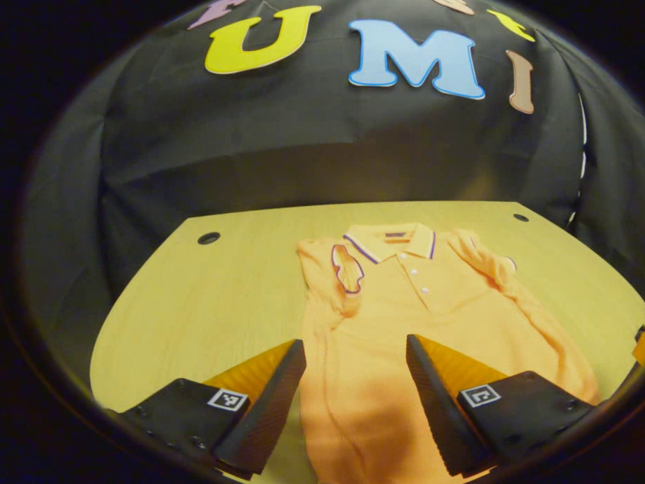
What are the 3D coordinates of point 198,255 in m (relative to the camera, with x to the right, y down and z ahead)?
(-0.265, 0.032, 0.423)

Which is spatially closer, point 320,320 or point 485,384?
point 485,384

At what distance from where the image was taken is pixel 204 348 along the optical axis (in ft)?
0.754

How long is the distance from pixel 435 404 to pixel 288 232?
0.448 metres

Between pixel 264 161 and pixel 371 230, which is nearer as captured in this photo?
pixel 371 230

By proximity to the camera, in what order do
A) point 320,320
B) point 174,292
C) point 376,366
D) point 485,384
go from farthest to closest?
point 174,292
point 320,320
point 376,366
point 485,384

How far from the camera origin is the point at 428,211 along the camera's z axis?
54.1cm

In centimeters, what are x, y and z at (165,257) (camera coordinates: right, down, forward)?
(-36.8, 3.7, 42.3)

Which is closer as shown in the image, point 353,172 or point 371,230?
point 371,230

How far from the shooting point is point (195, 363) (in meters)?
0.207

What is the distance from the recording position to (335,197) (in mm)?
596

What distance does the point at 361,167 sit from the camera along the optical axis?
1.793 ft

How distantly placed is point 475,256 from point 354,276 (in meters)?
0.219

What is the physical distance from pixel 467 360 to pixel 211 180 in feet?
2.224

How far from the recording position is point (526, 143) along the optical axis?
0.454 m

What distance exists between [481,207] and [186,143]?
0.914m

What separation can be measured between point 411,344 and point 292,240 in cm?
35.8

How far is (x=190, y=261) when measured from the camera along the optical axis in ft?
1.332

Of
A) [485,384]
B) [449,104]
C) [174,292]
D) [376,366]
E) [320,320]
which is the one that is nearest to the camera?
[485,384]

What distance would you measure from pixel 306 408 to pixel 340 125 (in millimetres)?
614

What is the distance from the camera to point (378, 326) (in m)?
0.250

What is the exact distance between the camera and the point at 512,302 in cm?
23.3

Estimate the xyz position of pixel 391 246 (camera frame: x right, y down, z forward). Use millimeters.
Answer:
(127, 9, 400)
